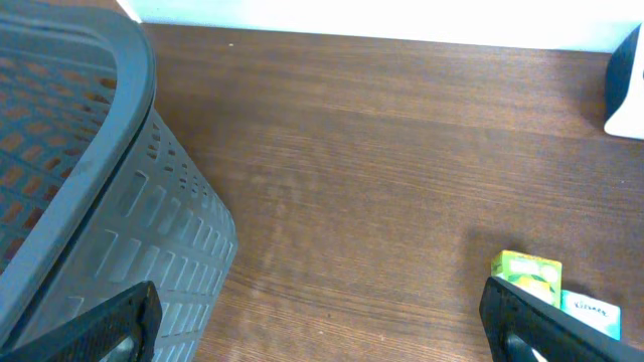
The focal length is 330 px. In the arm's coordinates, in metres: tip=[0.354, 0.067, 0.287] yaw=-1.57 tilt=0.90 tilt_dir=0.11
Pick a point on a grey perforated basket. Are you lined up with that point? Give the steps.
Grey perforated basket: pixel (133, 225)
Spot straight below the gripper: (356, 325)
Gap right in the picture ≈ -0.122 m
Gap up in the picture ≈ 0.047 m
Picture right, in the arm's axes = (cos(yaw), sin(yaw)) = (cos(-1.57), sin(-1.57)) = (0.001, -1.000)
Picture up, in the arm's axes = (-sin(yaw), cos(yaw)) = (1.000, 0.001)
Move = gap right * picture right + gap up * picture up = -0.122 * (0.001, -1.000) + 0.047 * (1.000, 0.001) = (0.047, 0.122) m
Goal = tip + move = (0.354, 0.067) + (0.047, 0.122) = (0.401, 0.189) m
Distance to move = sqrt(0.047^2 + 0.122^2) = 0.131 m
Lined up (within 0.02 m)? 0.131 >= 0.02, so no
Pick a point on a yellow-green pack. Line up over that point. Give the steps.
Yellow-green pack: pixel (533, 272)
Spot straight below the gripper: (356, 325)
Gap right in the picture ≈ 0.177 m
Gap up in the picture ≈ 0.048 m
Picture right, in the arm's axes = (cos(yaw), sin(yaw)) = (cos(-1.57), sin(-1.57)) = (0.001, -1.000)
Picture up, in the arm's axes = (-sin(yaw), cos(yaw)) = (1.000, 0.001)
Move = gap right * picture right + gap up * picture up = 0.177 * (0.001, -1.000) + 0.048 * (1.000, 0.001) = (0.048, -0.177) m
Goal = tip + move = (0.354, 0.067) + (0.048, -0.177) = (0.402, -0.110) m
Distance to move = sqrt(0.048^2 + (-0.177)^2) = 0.183 m
Lined up already (within 0.02 m)? 0.183 >= 0.02, so no
